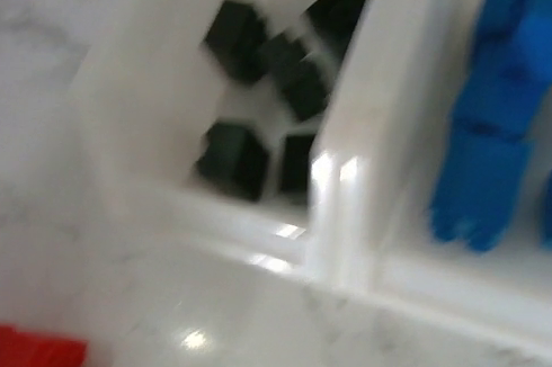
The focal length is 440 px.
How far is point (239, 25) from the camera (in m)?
0.226
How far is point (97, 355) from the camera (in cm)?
23.3
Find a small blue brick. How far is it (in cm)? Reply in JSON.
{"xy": [498, 101], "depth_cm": 18.5}
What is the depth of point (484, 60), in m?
0.190
